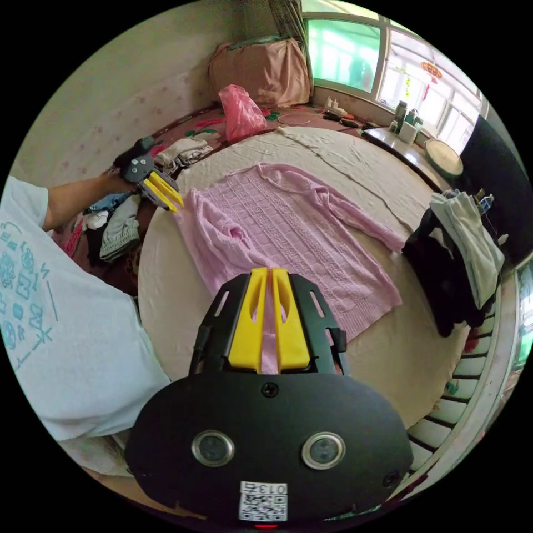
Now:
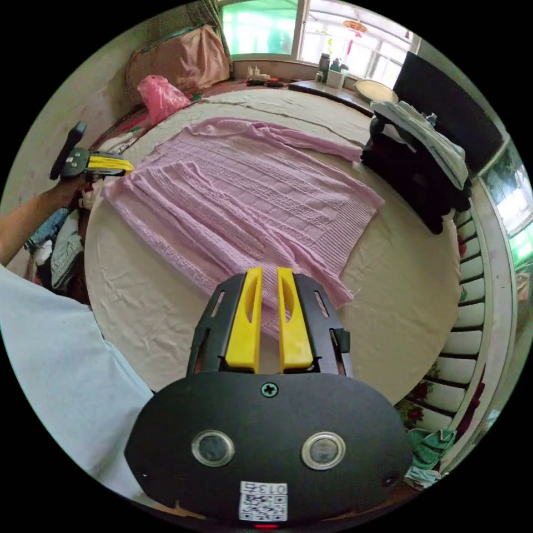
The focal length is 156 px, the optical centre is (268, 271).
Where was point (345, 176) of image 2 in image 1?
[377, 269]
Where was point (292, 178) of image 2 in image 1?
[330, 261]
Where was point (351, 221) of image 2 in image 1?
[363, 314]
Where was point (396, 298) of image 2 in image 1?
[372, 385]
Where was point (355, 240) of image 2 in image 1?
[358, 332]
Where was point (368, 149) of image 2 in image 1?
[411, 241]
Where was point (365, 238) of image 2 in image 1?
[368, 332]
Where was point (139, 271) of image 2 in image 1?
[188, 294]
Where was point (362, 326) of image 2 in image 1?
hidden
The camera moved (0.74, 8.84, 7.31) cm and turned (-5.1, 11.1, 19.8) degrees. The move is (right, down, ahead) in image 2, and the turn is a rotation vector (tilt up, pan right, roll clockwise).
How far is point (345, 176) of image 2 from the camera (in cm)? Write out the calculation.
In image 1: (377, 269)
Lens distortion: too large to triangulate
Estimated depth ≈ 26.1 cm
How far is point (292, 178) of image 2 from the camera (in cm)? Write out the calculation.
In image 1: (330, 261)
Lens distortion: too large to triangulate
Estimated depth ≈ 25.4 cm
